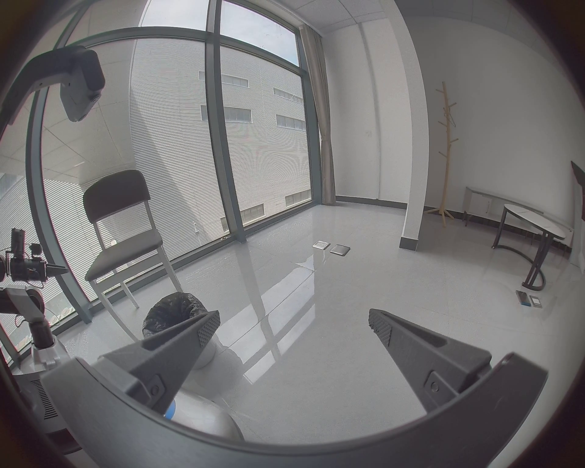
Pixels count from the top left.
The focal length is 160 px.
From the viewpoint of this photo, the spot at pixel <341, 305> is 71.3 centimetres away.
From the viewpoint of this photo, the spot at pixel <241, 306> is 76.3 centimetres away.
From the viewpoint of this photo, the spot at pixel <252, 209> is 170.1 centimetres away.
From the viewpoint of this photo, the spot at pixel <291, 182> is 208.4 centimetres away.
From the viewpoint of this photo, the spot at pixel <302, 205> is 226.9 centimetres away.
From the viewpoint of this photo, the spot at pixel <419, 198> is 90.4 centimetres away.
